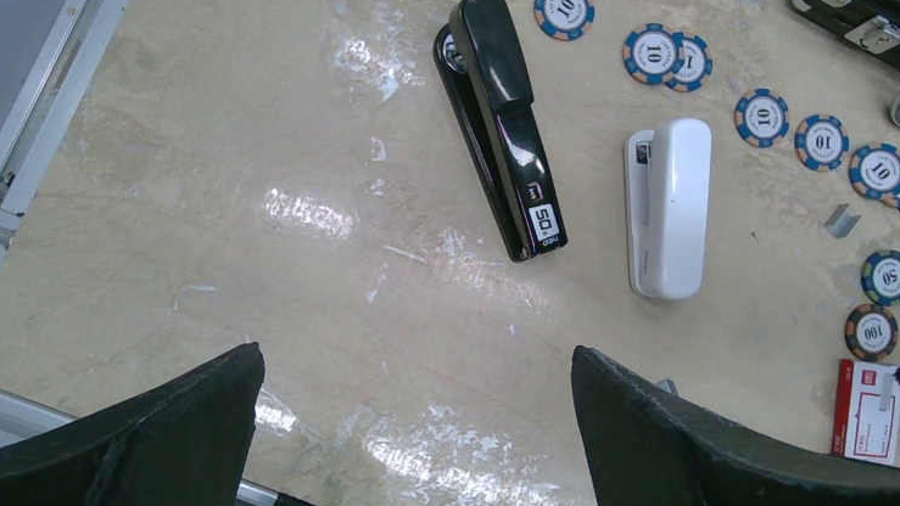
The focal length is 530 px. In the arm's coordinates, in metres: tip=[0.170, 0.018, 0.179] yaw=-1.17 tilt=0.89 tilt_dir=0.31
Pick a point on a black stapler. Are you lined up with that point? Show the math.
Black stapler: at (478, 52)
Going straight down, the gripper lands at: (396, 322)
Offset right in the image: about 0.038 m
Offset up in the image: about 0.141 m
Image right, in the arm's axes = (cos(yaw), sin(yaw)) = (cos(-1.17), sin(-1.17)) = (0.390, -0.921)
Image up, in the arm's axes = (-sin(yaw), cos(yaw)) = (0.921, 0.390)
Move = offset right * image right + offset up * image up = 0.038 * (0.390, -0.921) + 0.141 * (0.921, 0.390) = (0.145, 0.020) m
Goal = tip + move = (0.170, 0.018) + (0.145, 0.020) = (0.315, 0.038) m
Distance to move = sqrt(0.145^2 + 0.020^2) = 0.146 m
Lined up (within 0.02 m)? 0.146 >= 0.02, so no
